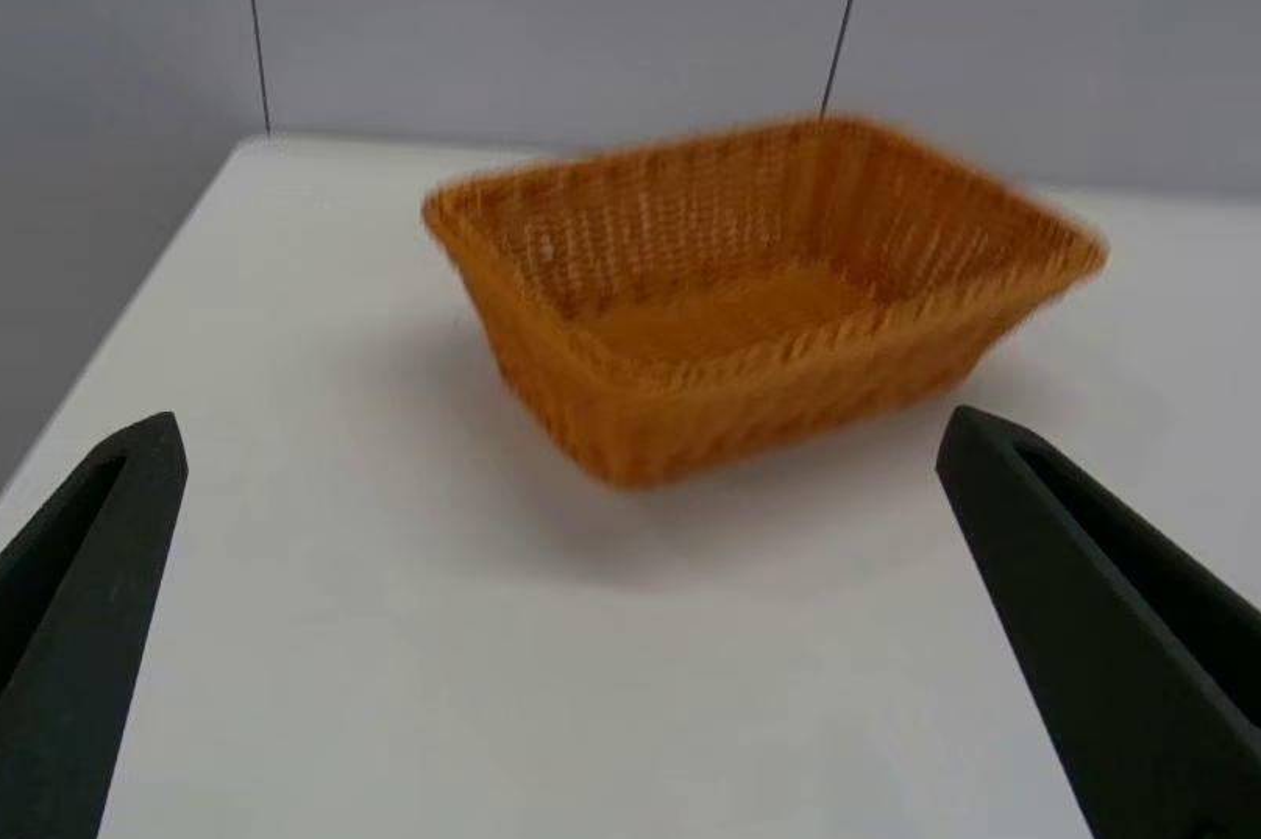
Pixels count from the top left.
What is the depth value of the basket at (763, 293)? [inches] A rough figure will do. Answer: Depth: 24 in.
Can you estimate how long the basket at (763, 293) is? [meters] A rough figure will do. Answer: My estimate is 0.29 m.
